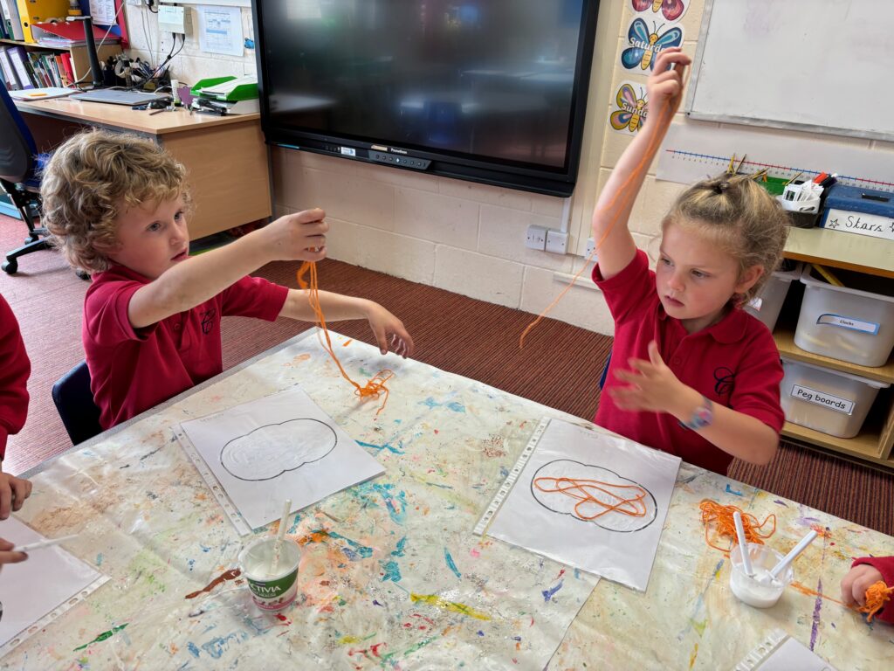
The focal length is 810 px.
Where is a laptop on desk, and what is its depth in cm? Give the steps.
Location: (117, 97)
Edge pixels: (72, 96), (166, 97)
Size in pixels = √((166 - 72)² + (97 - 96)²) = 94 px
Real size ≈ 32.7 cm
Depth = focal length × real size / size in pixels = 810 × 32.7 / 94 = 281.8 cm
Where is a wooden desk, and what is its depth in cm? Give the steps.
Location: (189, 142)
Edge pixels: (16, 101), (268, 187)
Size in pixels = √((268 - 16)² + (187 - 101)²) = 266 px
Real size ≈ 87.7 cm
Depth = focal length × real size / size in pixels = 810 × 87.7 / 266 = 267.1 cm
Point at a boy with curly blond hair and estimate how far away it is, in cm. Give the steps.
Location: (161, 275)
Edge pixels: (43, 200), (408, 353)
Size in pixels = √((408 - 43)² + (353 - 200)²) = 396 px
Real size ≈ 59.1 cm
Depth = focal length × real size / size in pixels = 810 × 59.1 / 396 = 120.9 cm
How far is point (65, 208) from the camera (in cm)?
120.0
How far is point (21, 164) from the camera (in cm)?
256.9
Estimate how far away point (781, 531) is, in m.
1.021
